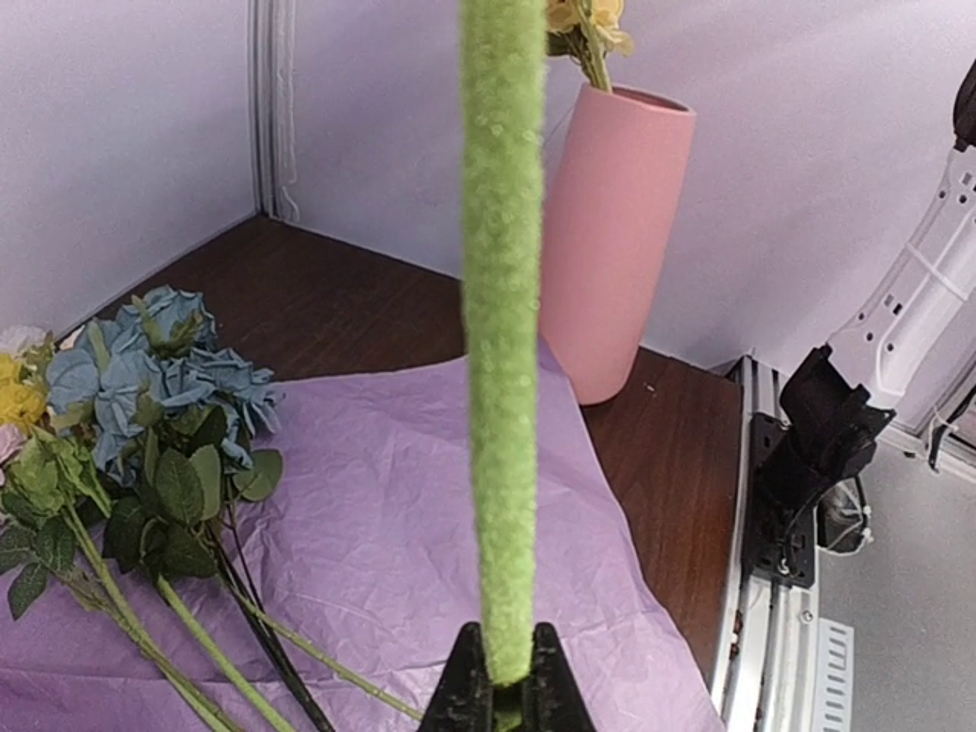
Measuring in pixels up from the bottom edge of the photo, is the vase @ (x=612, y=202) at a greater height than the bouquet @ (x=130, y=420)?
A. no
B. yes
B
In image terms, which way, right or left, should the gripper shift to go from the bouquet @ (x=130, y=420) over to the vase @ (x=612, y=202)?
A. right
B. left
A
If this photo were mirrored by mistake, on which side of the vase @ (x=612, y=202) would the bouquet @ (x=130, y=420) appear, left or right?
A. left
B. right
B
